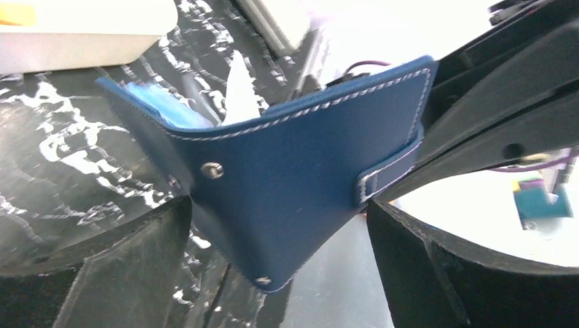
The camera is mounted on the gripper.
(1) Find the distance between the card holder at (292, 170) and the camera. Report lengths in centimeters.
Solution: 10.2
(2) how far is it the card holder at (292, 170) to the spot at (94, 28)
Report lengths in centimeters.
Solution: 24.6
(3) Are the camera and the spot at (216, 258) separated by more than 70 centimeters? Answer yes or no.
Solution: no
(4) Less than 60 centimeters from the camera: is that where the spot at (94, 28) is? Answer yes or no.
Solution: yes
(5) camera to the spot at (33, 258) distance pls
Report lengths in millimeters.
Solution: 244
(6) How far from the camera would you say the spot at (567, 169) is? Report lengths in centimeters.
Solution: 62.3
